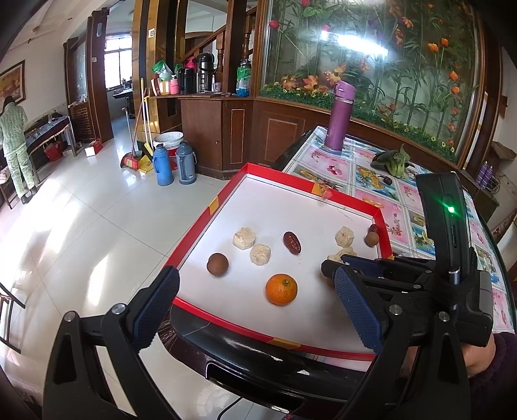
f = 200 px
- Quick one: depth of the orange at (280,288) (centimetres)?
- 18.0 cm
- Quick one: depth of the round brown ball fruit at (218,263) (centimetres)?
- 20.1 cm
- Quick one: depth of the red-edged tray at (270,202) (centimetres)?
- 31.9 cm
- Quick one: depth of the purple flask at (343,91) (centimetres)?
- 45.7 cm
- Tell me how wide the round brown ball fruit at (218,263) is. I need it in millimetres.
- 23 mm
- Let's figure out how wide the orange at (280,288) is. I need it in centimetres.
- 3.1 cm
